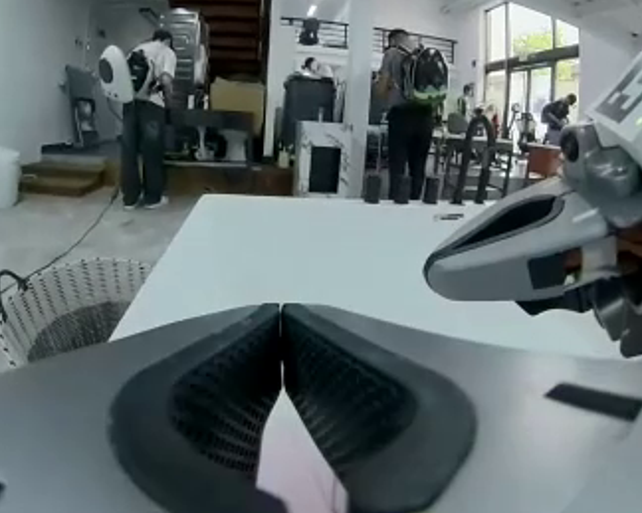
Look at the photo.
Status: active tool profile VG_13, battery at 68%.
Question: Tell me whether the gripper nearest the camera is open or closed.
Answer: The gripper looks closed, with its fingertips touching.

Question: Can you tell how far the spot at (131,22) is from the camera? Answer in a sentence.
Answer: From the lens, the spot at (131,22) is about 10.1 ft away.

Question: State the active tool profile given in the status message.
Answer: The active tool profile is VG_13.

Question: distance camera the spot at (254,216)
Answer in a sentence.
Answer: Relative to the camera, the spot at (254,216) sits at a depth of 2.3 ft.

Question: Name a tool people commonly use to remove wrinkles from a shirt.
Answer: A clothes iron

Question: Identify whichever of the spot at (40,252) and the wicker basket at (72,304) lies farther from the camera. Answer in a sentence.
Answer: Looking at the spot at (40,252) and the wicker basket at (72,304), the one further back is the spot at (40,252).

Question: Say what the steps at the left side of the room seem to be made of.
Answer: Wood

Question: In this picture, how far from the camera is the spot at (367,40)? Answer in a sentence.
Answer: Along the camera's viewing axis, the spot at (367,40) is 8.3 ft out.

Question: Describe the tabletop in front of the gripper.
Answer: It is a plain white tabletop that is mostly empty.

